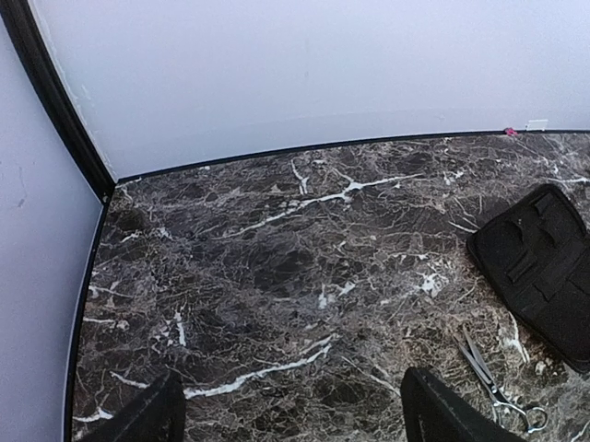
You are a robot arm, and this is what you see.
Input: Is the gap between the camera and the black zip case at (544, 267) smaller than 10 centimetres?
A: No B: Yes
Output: A
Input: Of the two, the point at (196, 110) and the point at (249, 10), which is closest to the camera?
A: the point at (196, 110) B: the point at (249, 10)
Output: B
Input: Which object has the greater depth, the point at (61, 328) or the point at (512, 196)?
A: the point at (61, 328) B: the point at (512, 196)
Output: B
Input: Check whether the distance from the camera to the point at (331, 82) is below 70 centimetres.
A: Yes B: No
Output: A
